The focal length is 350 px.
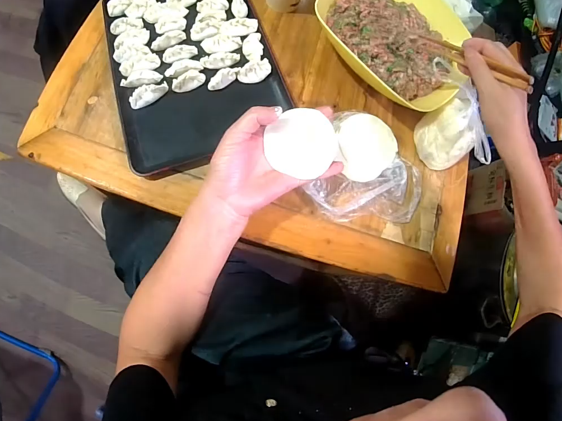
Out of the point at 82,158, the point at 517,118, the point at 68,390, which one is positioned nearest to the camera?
the point at 517,118

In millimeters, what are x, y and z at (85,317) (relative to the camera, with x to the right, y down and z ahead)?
(-588, 337, 890)

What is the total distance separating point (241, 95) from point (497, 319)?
0.939 meters

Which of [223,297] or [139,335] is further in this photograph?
[223,297]

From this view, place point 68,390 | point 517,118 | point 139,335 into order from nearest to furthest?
point 517,118
point 139,335
point 68,390

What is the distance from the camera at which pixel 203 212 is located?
13.22 inches

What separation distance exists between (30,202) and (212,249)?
0.963m

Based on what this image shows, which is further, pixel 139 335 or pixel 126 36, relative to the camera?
pixel 126 36

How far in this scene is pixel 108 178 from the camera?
39.6 cm

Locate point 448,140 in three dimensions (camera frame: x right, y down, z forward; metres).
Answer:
(0.241, -0.096, 0.446)

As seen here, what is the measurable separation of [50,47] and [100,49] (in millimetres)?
315

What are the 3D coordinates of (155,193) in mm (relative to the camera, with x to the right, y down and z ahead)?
(-156, -20, 409)

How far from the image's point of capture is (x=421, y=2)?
0.460 m

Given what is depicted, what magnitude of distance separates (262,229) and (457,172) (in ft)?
1.077

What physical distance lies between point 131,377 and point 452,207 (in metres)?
0.500

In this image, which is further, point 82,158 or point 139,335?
point 82,158

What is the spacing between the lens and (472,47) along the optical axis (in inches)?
12.27

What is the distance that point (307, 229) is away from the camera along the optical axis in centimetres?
44.5

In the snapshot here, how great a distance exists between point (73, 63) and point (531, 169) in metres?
0.614

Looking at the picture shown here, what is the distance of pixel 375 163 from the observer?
43.5 cm

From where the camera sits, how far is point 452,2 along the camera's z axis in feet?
1.599

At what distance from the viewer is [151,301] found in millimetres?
353

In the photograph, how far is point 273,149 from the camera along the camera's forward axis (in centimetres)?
35.2
